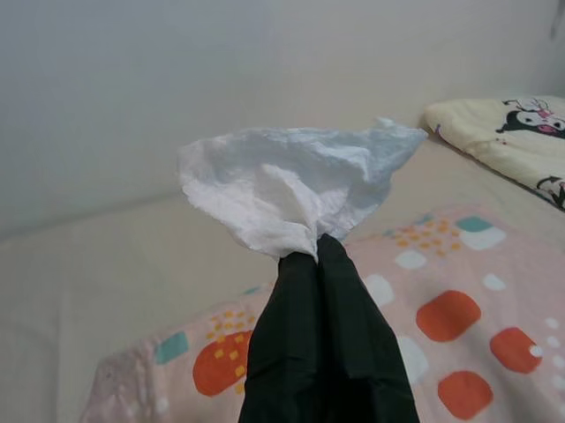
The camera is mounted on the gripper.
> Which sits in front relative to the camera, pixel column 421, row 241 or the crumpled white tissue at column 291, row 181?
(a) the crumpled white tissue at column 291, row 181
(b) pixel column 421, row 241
(a) the crumpled white tissue at column 291, row 181
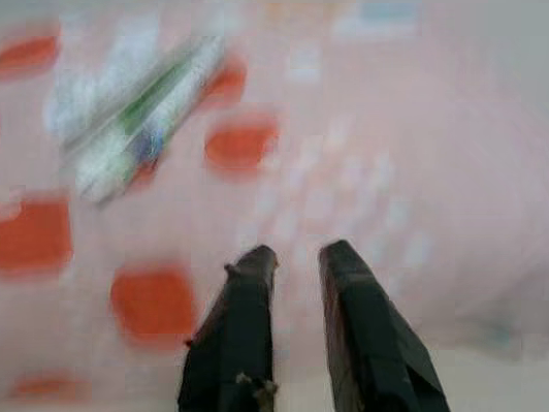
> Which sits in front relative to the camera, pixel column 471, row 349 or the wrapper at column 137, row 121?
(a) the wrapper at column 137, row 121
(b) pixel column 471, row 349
(a) the wrapper at column 137, row 121
